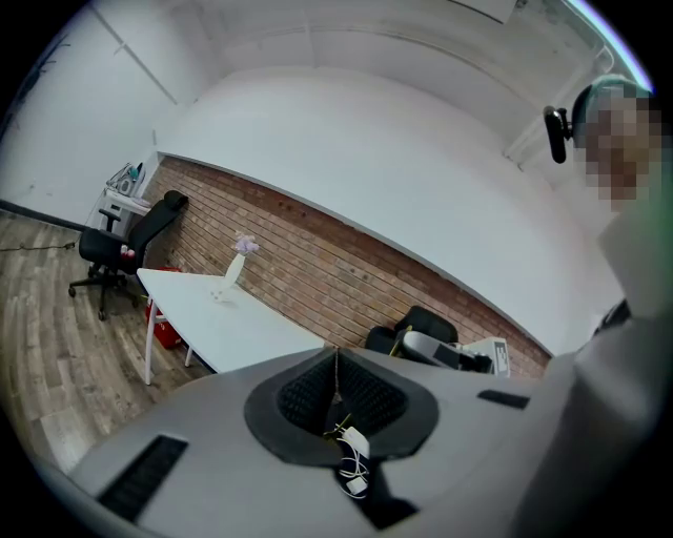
Input: The spot at (203,181) — depth?
Output: Estimated at 112.5 cm.
Input: Estimate the camera's range to the spot at (279,234).
Output: 101.2 cm from the camera.
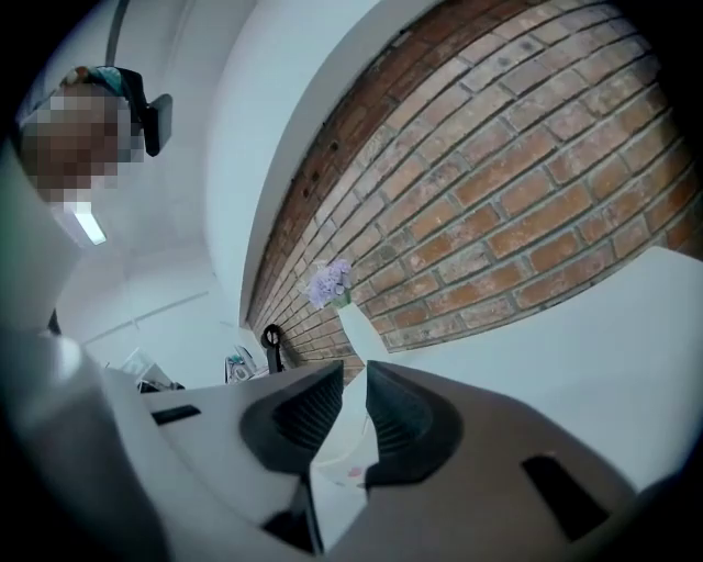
Input: The spot at (382,231) — depth?
Output: Estimated at 41.9 cm.
Input: Estimate the camera's range to the spot at (394,298).
Output: 46.0 cm from the camera.
